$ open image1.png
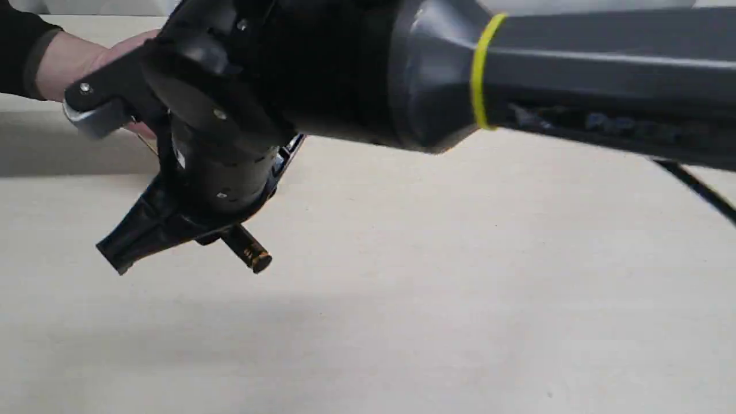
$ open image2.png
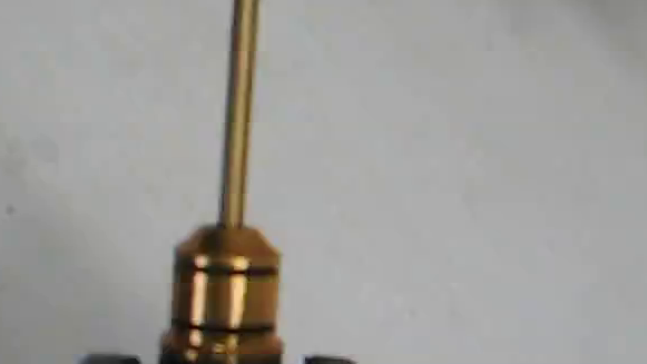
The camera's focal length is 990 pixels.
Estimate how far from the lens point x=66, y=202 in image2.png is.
236 mm
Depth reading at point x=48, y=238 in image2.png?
235 mm
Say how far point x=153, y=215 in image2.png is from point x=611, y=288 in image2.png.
116 mm
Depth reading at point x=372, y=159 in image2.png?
251 mm
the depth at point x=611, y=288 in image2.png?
260 mm
